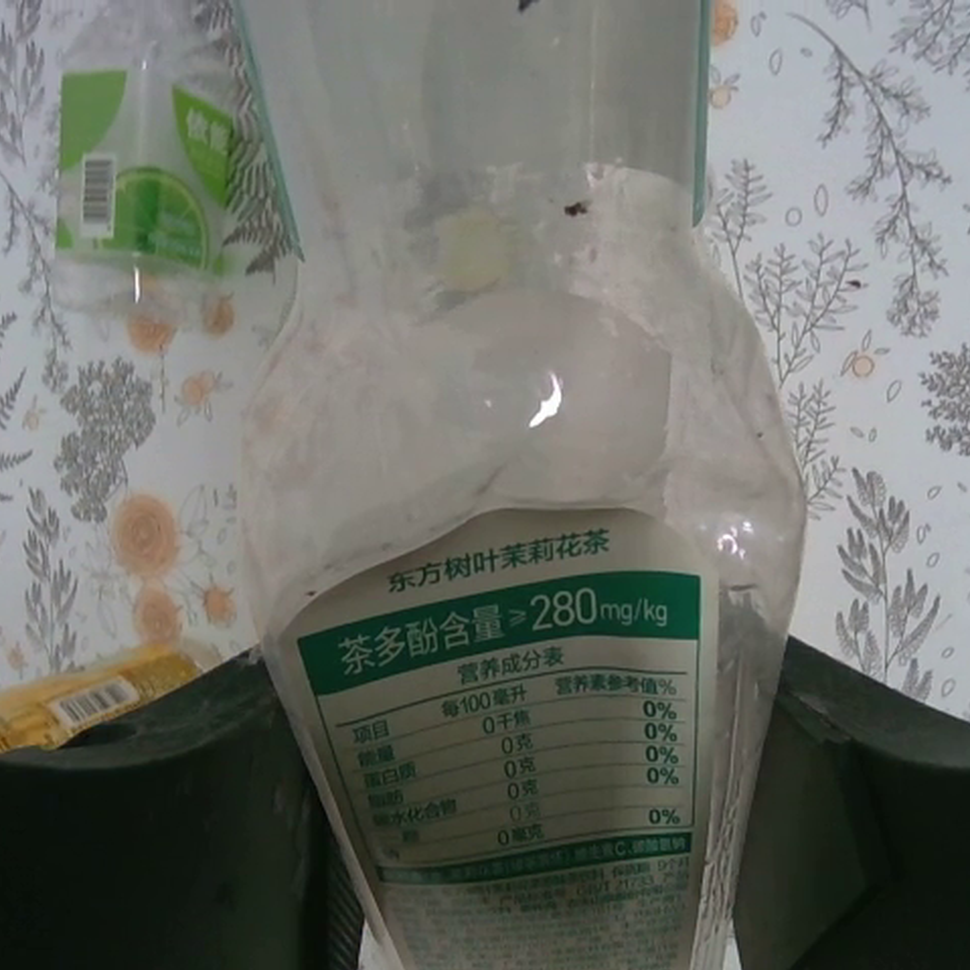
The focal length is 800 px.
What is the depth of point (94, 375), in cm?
40.0
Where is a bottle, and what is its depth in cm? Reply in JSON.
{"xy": [146, 102], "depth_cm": 32.2}
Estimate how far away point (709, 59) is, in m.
0.307
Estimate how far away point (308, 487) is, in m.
0.076
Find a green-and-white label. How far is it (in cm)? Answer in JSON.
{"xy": [511, 679], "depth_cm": 8.1}
